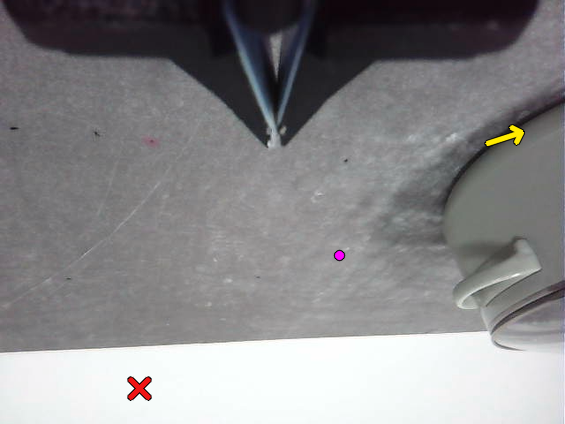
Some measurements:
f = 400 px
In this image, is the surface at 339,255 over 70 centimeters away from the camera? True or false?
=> False.
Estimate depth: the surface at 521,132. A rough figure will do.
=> 30 centimeters.
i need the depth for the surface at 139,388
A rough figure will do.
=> 67 centimeters.
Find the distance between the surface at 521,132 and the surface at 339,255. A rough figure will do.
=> 25 centimeters.
